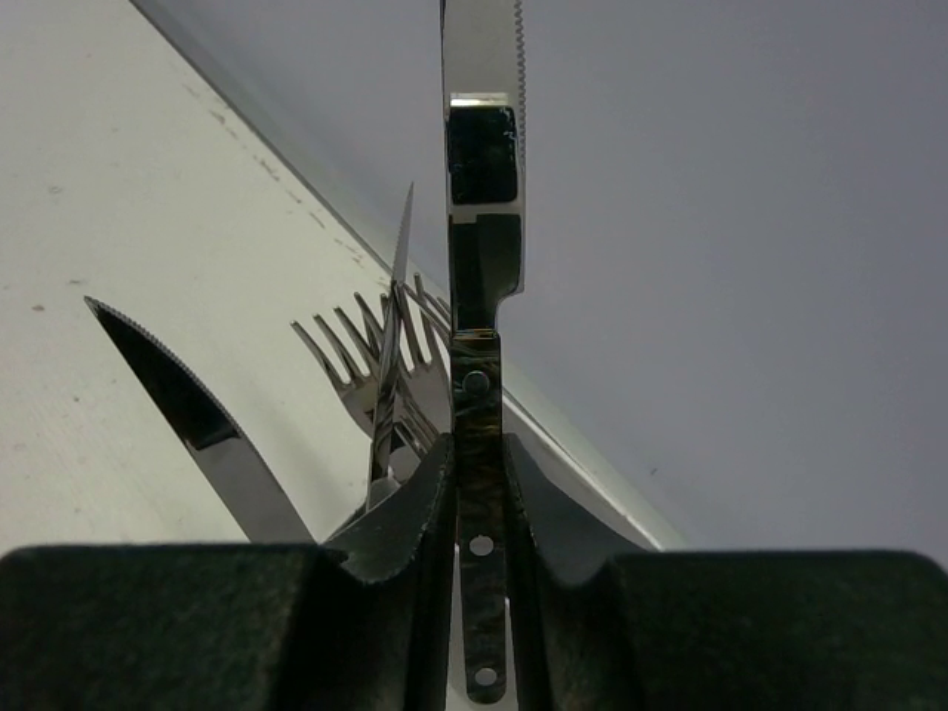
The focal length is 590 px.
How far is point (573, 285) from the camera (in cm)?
37.2
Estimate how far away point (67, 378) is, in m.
0.322
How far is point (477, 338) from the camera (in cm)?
13.2
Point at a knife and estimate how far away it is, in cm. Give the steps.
Position in the image: (178, 405)
Endpoints: (177, 433), (219, 404)
Size in the image = sqrt((219 - 177)^2 + (433 - 404)^2) = 51 px
Actual size: about 1.4 cm
Distance from the camera = focal length * actual size / size in the image = 590 * 1.4 / 51 = 16.2 cm
